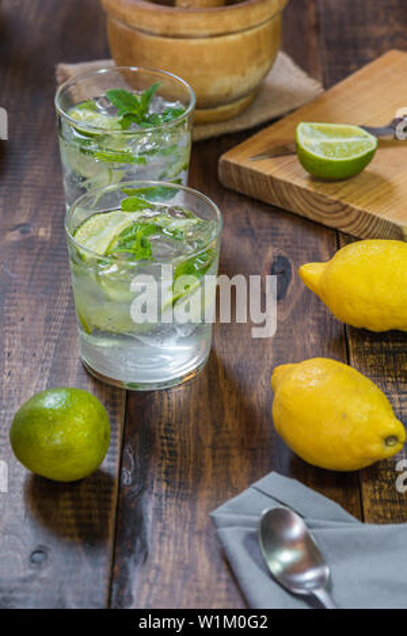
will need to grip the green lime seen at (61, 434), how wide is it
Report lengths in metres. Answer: 0.050 m
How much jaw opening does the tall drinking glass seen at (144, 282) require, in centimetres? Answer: 7.7 cm
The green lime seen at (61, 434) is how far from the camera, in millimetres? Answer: 658 mm
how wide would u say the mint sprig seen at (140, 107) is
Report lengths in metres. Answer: 0.033 m
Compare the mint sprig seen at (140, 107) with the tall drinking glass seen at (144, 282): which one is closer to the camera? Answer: The tall drinking glass
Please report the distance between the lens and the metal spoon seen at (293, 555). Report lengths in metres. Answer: 0.642 m
